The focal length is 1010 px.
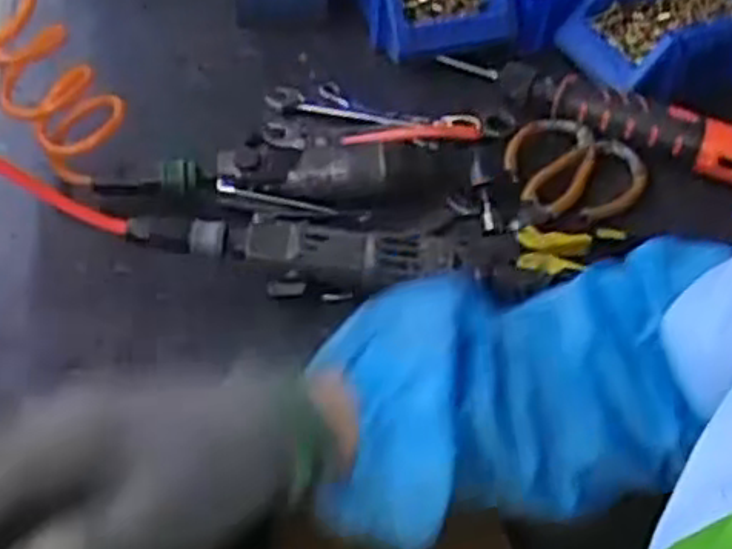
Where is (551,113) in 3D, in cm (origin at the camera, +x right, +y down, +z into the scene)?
(14.4, -12.6, 79.1)

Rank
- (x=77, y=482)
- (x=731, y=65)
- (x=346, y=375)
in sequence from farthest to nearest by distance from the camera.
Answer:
1. (x=731, y=65)
2. (x=346, y=375)
3. (x=77, y=482)

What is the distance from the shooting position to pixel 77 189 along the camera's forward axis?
27.91 inches

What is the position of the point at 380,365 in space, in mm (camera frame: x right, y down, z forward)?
(6, 37, 414)

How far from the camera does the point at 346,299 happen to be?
25.92 inches

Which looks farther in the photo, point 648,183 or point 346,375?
point 648,183

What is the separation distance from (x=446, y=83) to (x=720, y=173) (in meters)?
0.226

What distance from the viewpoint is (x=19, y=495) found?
0.342 m

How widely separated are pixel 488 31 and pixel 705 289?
47.0 cm

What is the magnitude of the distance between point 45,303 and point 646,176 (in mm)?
436

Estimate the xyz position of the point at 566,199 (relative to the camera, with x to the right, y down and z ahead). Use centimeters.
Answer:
(14.8, -5.6, 75.2)

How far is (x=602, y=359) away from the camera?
44.4 cm

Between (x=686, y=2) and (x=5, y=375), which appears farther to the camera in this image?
(x=686, y=2)

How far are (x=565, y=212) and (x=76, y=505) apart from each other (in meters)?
0.470

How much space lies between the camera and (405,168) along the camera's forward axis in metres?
0.727

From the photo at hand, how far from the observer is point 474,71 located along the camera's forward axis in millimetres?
845

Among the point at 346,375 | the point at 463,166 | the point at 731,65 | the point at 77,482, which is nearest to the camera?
the point at 77,482

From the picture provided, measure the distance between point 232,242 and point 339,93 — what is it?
0.228m

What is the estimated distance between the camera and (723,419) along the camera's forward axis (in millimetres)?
369

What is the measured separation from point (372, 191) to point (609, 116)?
0.201 metres

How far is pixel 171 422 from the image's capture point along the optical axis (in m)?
0.378

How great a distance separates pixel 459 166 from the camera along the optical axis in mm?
736

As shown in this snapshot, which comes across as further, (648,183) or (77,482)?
(648,183)
